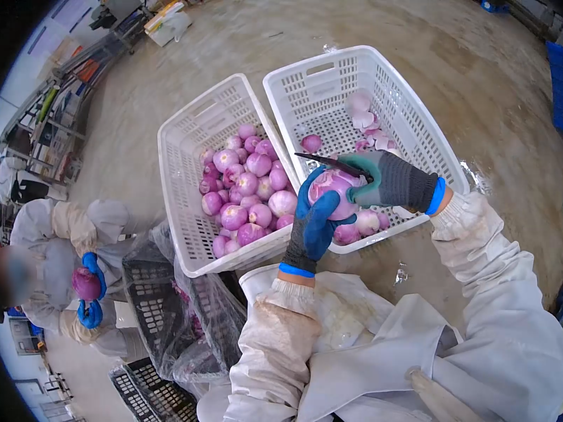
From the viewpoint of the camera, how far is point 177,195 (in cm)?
70.6

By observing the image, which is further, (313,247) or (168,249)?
(168,249)

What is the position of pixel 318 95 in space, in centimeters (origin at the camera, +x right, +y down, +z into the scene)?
(14.0, -47.3, 79.0)

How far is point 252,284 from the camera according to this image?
0.37 metres

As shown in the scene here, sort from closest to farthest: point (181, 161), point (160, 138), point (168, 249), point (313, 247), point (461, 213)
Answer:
point (461, 213) < point (313, 247) < point (168, 249) < point (160, 138) < point (181, 161)

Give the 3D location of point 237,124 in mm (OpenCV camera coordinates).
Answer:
(-209, -399, 939)

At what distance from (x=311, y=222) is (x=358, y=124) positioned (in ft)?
2.34

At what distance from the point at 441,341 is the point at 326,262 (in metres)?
0.58

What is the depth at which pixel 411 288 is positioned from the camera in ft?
2.34

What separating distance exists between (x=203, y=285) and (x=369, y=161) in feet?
1.96

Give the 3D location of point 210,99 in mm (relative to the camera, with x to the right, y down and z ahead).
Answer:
(-288, -434, 736)

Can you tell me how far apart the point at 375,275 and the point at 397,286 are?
108 millimetres

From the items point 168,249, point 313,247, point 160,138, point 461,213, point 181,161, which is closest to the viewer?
point 461,213

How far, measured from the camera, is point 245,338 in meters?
0.28

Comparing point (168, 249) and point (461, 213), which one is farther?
point (168, 249)

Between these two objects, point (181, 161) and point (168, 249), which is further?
point (181, 161)

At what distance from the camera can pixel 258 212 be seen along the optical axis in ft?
2.38

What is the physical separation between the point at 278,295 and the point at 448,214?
0.26m

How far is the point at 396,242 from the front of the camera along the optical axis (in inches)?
28.58

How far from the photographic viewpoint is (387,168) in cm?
25.2

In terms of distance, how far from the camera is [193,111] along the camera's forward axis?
2.482ft

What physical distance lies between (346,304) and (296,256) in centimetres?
16.8

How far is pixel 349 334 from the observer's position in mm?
321
